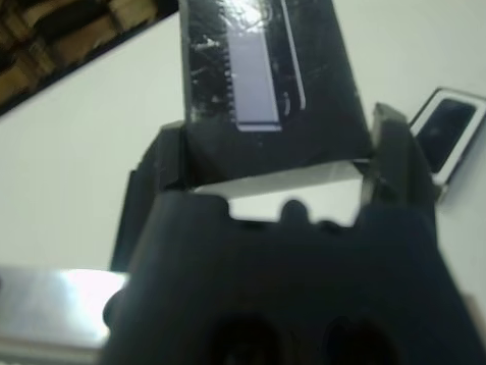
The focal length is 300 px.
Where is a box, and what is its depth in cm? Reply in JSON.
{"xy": [273, 104], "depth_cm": 9.9}
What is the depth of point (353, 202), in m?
0.248
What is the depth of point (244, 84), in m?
0.103
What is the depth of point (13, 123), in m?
0.475
